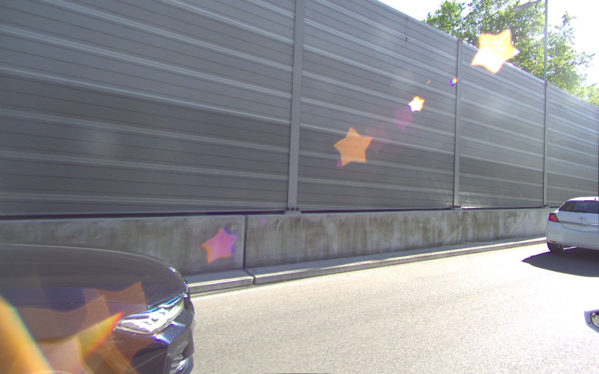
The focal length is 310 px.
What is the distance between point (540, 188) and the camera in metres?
10.8

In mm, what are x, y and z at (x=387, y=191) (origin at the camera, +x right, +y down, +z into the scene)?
(1988, 57, 7098)

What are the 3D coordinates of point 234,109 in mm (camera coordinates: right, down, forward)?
(-1149, -1316, 5276)

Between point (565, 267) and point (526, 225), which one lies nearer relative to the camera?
point (565, 267)

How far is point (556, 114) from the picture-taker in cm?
1143

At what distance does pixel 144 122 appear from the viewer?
15.0ft

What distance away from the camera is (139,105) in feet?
14.9

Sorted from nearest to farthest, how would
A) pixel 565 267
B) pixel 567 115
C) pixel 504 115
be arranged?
pixel 565 267 < pixel 504 115 < pixel 567 115

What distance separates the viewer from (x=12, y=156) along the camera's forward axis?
12.6 ft

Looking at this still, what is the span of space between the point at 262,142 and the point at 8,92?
3414mm

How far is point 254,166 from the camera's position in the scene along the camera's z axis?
544cm

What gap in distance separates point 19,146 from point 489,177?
10611 millimetres

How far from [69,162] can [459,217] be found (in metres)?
8.42

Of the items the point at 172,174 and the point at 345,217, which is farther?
the point at 345,217

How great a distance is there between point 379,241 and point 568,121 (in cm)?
1079

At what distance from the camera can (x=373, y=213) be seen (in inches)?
260

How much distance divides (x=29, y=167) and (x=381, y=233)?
6.08m

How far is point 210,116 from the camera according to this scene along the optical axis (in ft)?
16.6

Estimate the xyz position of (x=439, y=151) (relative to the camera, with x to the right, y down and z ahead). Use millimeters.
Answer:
(3605, -958, 8035)

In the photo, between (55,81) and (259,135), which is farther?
(259,135)

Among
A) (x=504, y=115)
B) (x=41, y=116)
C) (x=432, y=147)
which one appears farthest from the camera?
(x=504, y=115)

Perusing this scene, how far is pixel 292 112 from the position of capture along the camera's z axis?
19.0 ft

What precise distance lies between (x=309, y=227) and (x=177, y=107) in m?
3.02
